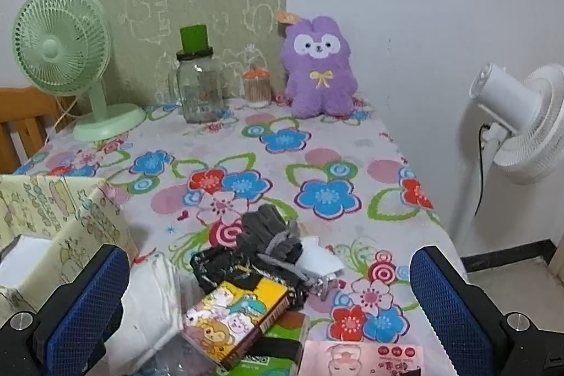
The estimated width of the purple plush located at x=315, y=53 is 121 millimeters.
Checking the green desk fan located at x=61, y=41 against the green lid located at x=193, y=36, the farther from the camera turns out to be the green lid.
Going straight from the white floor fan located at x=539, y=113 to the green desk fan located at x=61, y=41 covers 927 millimeters.
